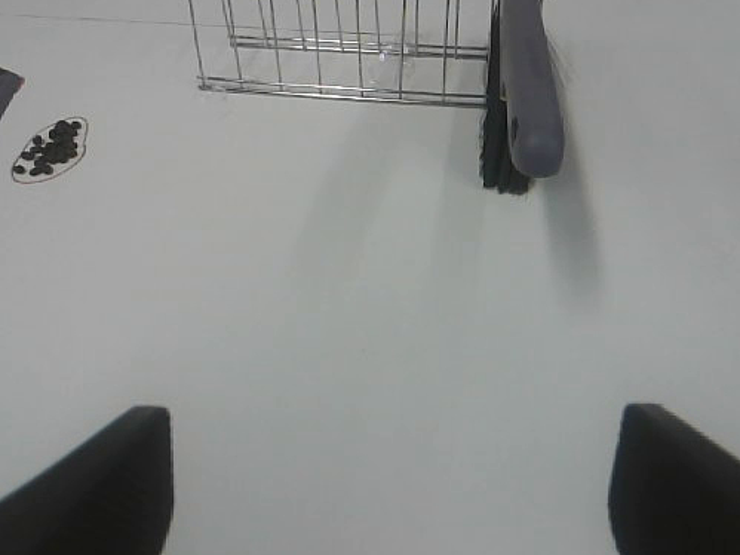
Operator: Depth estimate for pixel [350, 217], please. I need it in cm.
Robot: 54.8 centimeters
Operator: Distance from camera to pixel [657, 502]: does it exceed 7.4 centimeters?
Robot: yes
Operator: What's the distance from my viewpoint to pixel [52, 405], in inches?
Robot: 17.5 inches
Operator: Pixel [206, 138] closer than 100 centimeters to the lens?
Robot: yes
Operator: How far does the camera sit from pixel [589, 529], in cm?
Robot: 37.7 centimeters
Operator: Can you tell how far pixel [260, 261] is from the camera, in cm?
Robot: 52.1 centimeters
